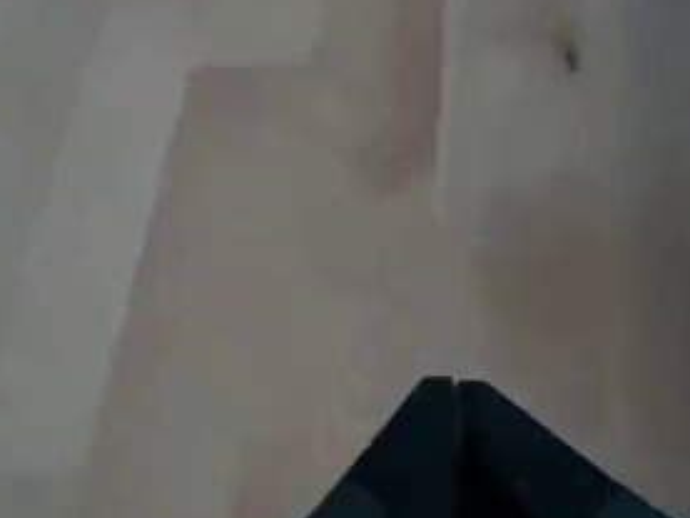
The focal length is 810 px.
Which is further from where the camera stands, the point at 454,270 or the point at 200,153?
the point at 200,153

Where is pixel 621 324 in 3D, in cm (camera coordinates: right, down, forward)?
(6.7, 1.6, 19.3)

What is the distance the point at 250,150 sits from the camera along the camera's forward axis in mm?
248

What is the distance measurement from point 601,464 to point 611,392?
1.8cm

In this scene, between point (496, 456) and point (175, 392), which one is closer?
point (496, 456)

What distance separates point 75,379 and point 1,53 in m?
0.146

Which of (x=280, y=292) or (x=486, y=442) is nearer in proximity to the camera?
(x=486, y=442)

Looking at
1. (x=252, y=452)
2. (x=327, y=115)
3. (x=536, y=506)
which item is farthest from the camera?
(x=327, y=115)

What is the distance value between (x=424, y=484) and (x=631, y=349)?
129 millimetres

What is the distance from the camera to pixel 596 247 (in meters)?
0.202

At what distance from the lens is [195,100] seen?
0.264 m

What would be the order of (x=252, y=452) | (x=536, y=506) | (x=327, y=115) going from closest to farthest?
(x=536, y=506) → (x=252, y=452) → (x=327, y=115)

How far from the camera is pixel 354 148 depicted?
23.8 centimetres

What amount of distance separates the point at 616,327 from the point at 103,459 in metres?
0.133

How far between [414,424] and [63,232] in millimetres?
186

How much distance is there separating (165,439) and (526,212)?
0.110 m

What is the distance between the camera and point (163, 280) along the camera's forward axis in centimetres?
23.1

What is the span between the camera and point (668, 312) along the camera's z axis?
0.191 metres

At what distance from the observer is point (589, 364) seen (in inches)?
7.45

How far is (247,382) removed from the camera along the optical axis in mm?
208

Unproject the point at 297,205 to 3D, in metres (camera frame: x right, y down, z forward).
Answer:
(-0.013, -0.015, 0.233)

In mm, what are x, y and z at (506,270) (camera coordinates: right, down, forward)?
(42, 3, 206)

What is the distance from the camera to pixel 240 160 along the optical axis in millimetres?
246
